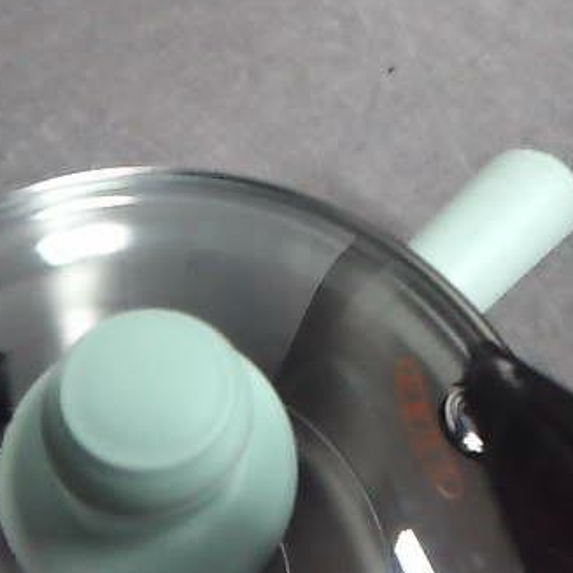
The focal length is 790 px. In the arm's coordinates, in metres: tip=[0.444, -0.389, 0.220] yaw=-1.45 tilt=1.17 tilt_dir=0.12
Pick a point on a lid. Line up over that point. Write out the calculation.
Lid: pixel (419, 398)
Where the gripper would land: (245, 370)
Error right in the picture ≈ 0.037 m
Error up in the picture ≈ 0.020 m (as if seen from straight overhead; perspective puts the point's pixel below the landing spot)
Picture right, in the arm's axes = (cos(yaw), sin(yaw)) = (cos(-1.45), sin(-1.45)) = (0.121, -0.993)
Picture up, in the arm's axes = (-sin(yaw), cos(yaw)) = (0.993, 0.121)
Move = error right * picture right + error up * picture up = 0.037 * (0.121, -0.993) + 0.020 * (0.993, 0.121) = (0.024, -0.034) m
Goal = tip + move = (0.444, -0.389) + (0.024, -0.034) = (0.468, -0.423) m
Length of the move = sqrt(0.024^2 + (-0.034)^2) = 0.042 m
Lined up before the move (within 0.02 m)? 0.042 >= 0.02, so no
